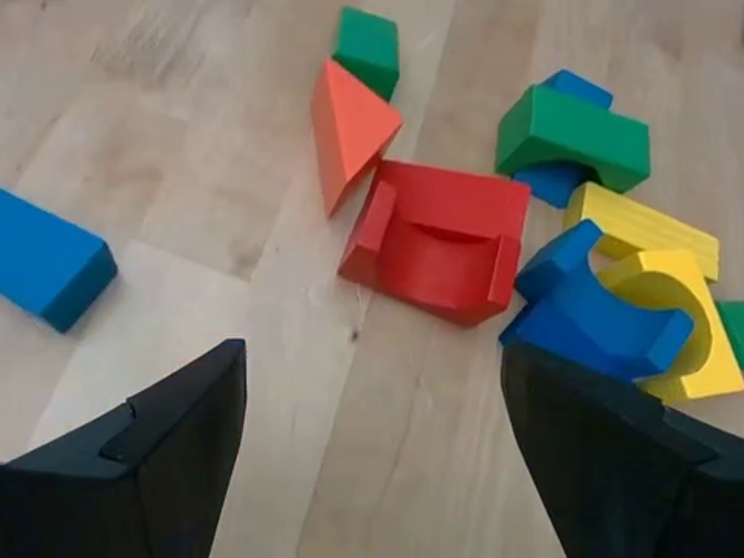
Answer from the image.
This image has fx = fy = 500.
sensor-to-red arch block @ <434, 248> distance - 0.202 meters
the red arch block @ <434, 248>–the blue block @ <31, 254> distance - 0.144 meters
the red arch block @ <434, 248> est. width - 0.062 meters
